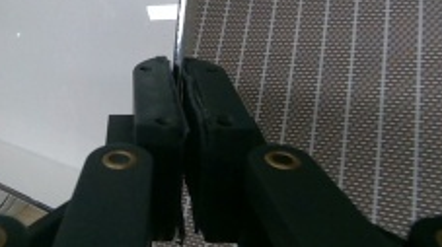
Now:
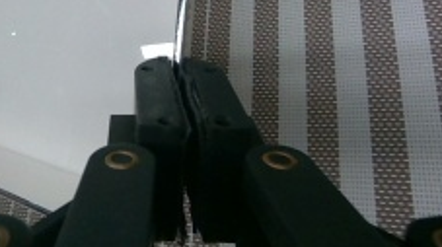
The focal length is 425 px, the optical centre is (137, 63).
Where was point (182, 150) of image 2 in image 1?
on the gripper
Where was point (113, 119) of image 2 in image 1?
on the gripper
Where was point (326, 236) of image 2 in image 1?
on the gripper
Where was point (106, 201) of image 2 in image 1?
on the gripper
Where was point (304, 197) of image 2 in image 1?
on the gripper
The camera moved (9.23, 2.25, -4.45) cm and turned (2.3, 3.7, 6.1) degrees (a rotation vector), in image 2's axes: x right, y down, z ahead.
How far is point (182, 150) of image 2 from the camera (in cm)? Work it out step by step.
In image 1: it moves with the camera, so can't triangulate
Depth by eye ≈ 7.5 cm
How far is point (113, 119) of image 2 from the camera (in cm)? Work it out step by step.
In image 1: it moves with the camera, so can't triangulate
Depth by eye ≈ 9.0 cm
